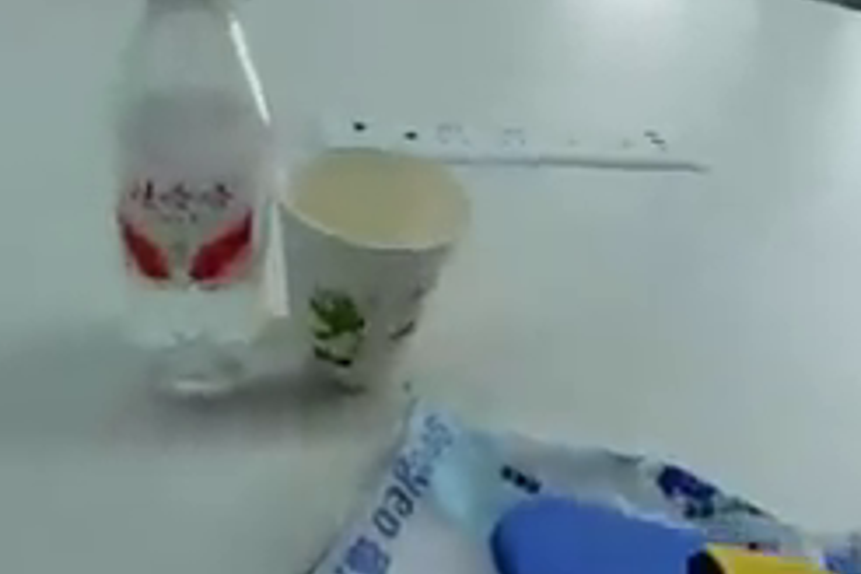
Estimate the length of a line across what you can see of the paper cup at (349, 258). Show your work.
True size ≈ 8.5 cm
Edges: (307, 347), (400, 155)
Size in pixels = sqrt((400 - 307)^2 + (347 - 155)^2) = 213 px
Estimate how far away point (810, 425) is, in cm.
30.4
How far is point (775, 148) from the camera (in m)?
0.543
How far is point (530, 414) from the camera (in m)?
0.301
